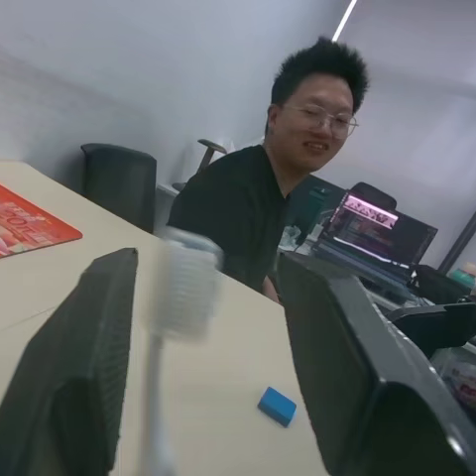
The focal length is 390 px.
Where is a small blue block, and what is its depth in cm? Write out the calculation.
Location: (275, 404)
Opposite edges: (262, 397), (293, 417)
Apparent size = √((293 - 262)² + (417 - 397)²) = 37 px
True size ≈ 3.4 cm
Depth = focal length · true size / apparent size = 390 · 3.4 / 37 = 35.8 cm
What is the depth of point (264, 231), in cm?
90.5
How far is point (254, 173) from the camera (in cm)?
89.8
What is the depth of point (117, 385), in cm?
7.3
